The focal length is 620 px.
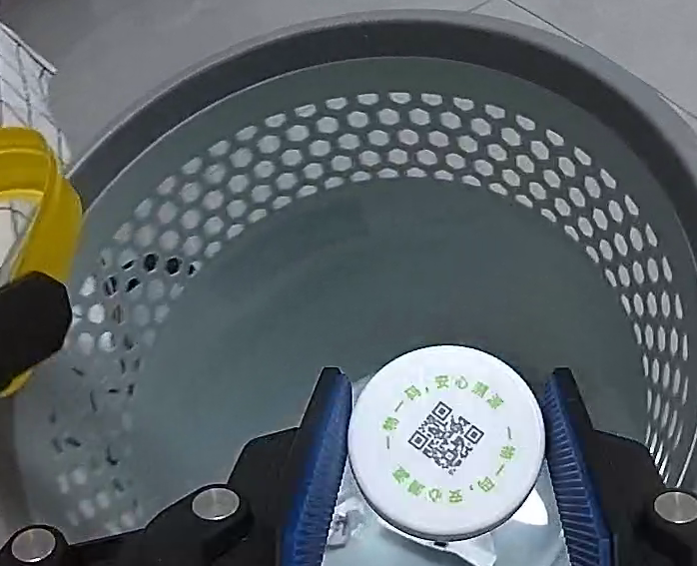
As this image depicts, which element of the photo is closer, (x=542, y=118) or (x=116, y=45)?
(x=542, y=118)

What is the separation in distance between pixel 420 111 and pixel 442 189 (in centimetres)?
4.6

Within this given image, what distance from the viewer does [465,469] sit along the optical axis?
0.359 ft

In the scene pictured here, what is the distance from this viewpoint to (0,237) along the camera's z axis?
27.9cm

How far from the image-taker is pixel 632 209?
7.78 inches

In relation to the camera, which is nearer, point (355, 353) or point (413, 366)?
point (413, 366)

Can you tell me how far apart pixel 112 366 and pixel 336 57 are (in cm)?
16.7

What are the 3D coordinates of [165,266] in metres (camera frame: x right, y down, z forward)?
(-0.088, -0.007, 0.284)

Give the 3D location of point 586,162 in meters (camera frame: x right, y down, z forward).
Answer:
(0.089, -0.045, 0.215)

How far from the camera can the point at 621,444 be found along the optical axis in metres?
0.090

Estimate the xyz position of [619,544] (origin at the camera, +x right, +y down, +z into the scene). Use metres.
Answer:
(0.034, 0.035, 0.070)

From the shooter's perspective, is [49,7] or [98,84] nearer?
[98,84]

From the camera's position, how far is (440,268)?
0.332m

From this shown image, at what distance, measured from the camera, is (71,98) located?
1182 mm

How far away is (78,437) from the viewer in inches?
8.91

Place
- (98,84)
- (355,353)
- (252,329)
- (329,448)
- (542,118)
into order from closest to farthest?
(329,448)
(542,118)
(252,329)
(355,353)
(98,84)

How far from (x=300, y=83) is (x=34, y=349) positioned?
17.8cm

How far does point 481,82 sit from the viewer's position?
0.760 feet

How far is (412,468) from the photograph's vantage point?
111 mm

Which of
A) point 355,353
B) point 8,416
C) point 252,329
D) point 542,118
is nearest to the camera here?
point 8,416

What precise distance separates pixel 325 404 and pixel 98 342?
0.598 feet

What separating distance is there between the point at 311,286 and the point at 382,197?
0.238 feet

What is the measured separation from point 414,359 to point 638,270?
0.428 ft
